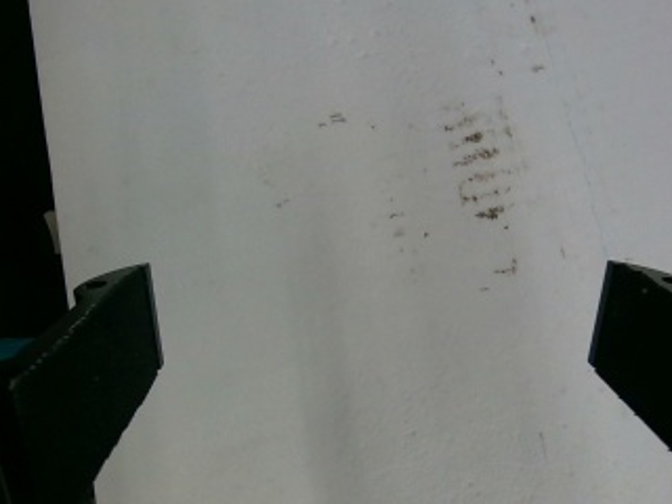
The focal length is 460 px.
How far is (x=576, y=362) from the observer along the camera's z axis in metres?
0.258

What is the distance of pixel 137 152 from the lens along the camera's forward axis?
253 millimetres

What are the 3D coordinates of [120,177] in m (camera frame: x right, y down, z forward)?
(-0.120, -0.042, 0.251)

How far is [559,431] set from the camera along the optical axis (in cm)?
25.3

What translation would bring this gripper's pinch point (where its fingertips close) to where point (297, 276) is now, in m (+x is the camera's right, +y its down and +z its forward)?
(-0.028, 0.007, 0.139)

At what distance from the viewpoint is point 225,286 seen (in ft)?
0.812

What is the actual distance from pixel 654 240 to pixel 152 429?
30.1 cm

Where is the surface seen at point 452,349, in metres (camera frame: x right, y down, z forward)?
(0.064, 0.054, 0.253)

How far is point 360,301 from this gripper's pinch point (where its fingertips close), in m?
0.141

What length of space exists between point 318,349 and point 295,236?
6.3 centimetres

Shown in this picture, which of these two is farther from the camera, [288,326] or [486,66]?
[486,66]

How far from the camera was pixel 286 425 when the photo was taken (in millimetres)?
241

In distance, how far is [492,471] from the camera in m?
0.248

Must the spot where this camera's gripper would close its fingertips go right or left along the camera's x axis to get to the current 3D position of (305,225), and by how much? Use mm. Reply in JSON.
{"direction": "left", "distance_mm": 23}

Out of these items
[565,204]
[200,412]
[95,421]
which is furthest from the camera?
[565,204]

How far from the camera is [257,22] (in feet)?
0.874

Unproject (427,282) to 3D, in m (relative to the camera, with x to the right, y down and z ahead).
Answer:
(0.051, 0.017, 0.256)

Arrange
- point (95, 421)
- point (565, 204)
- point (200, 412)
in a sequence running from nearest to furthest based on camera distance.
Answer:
point (95, 421) < point (200, 412) < point (565, 204)

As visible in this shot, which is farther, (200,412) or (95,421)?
(200,412)

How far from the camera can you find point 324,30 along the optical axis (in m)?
0.269

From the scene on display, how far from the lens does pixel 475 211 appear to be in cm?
26.3

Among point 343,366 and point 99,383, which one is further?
point 343,366

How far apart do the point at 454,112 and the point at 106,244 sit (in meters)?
0.212

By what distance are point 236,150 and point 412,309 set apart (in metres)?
0.133

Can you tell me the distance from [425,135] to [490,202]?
54 mm

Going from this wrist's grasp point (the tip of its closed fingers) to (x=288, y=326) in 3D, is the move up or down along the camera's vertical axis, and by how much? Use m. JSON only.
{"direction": "down", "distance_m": 0.034}

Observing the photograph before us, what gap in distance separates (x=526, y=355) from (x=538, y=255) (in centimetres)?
5.7
